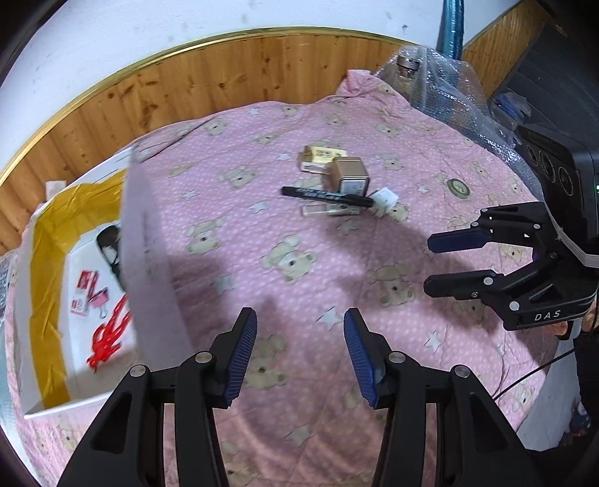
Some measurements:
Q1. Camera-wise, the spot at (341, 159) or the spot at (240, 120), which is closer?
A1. the spot at (341, 159)

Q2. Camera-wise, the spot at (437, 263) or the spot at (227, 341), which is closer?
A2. the spot at (227, 341)

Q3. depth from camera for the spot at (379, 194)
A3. roughly 12.5 inches

